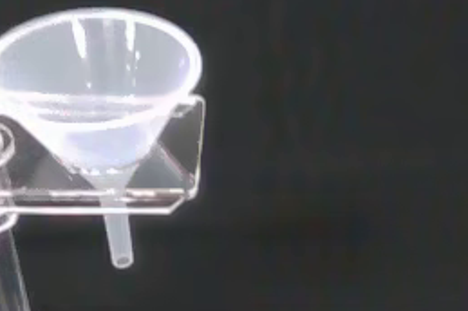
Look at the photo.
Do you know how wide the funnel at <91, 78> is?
0.078 m.
